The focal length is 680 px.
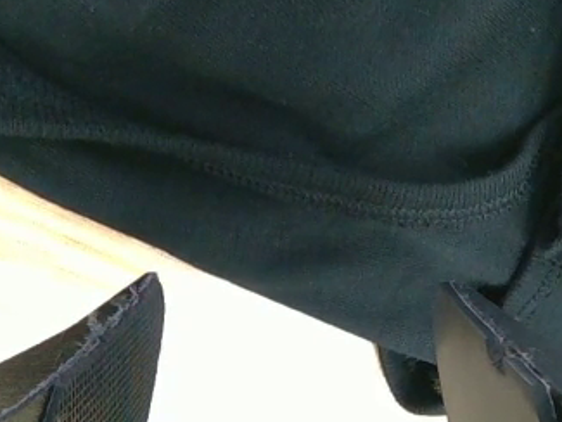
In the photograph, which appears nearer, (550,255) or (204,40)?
(204,40)

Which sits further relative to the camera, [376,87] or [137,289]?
[376,87]

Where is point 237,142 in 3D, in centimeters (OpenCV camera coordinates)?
(-1.0, -1.6, 15.7)

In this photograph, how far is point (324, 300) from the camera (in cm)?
18.0

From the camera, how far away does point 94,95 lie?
14.6 cm

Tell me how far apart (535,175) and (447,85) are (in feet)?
0.117

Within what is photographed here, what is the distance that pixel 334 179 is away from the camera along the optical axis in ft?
0.531

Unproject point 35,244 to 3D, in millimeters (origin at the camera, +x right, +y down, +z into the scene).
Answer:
(-57, 8, 161)

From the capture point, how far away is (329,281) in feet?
0.582

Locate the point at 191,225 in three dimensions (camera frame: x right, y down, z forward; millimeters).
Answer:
(-21, 3, 161)

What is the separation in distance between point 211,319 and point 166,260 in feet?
0.068

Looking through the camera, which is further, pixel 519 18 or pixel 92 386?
pixel 519 18

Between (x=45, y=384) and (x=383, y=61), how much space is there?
106 millimetres

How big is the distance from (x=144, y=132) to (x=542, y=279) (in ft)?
0.379

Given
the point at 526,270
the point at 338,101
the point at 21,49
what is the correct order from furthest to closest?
1. the point at 526,270
2. the point at 338,101
3. the point at 21,49

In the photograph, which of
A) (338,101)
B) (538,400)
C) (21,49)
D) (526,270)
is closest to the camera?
(538,400)

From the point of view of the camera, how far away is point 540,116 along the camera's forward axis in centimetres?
17.7

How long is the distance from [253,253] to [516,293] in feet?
0.246

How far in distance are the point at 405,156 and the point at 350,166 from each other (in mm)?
15

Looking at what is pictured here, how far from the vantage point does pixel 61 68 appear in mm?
142

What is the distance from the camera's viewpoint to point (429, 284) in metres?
0.188

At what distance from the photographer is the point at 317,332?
0.617 feet

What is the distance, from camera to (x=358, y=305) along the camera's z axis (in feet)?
0.600
